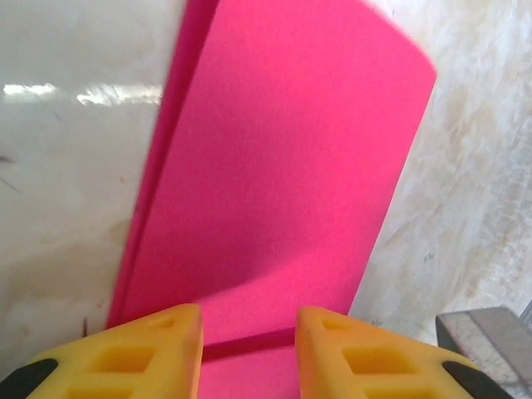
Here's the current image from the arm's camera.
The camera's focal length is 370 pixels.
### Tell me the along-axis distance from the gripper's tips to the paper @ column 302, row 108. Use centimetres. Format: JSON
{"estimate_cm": 3.4}

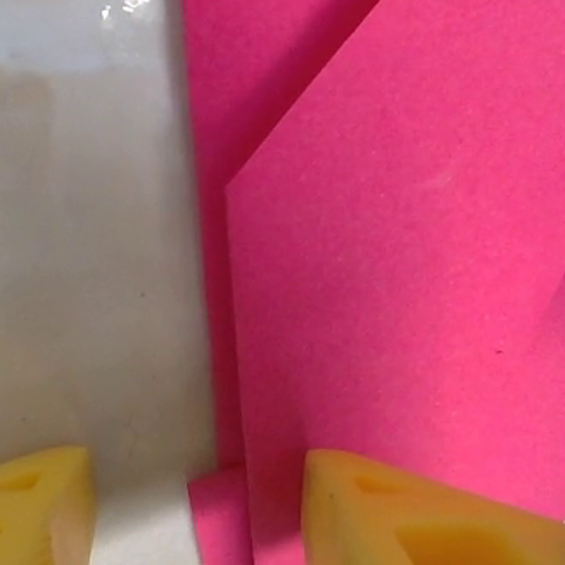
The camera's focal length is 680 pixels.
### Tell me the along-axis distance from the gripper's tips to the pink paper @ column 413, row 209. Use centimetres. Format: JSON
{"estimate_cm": 1.2}

